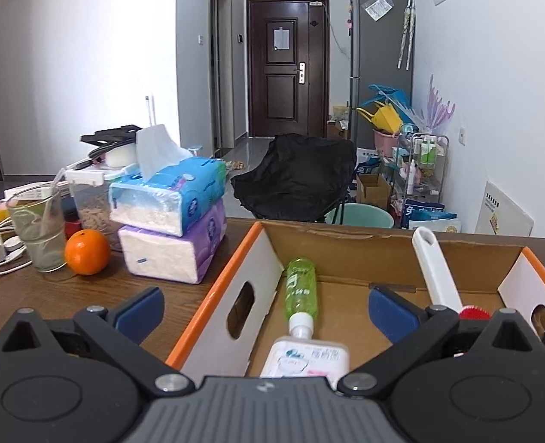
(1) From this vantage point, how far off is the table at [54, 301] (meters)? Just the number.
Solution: 0.32
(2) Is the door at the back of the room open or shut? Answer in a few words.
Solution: It is shut.
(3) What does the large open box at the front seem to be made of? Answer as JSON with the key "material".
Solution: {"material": "cardboard"}
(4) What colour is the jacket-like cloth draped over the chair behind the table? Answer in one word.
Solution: Black
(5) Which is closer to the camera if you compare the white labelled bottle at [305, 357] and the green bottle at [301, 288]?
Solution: white labelled bottle
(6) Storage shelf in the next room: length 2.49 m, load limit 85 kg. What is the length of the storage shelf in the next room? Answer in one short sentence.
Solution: The storage shelf is 2.49 m long.
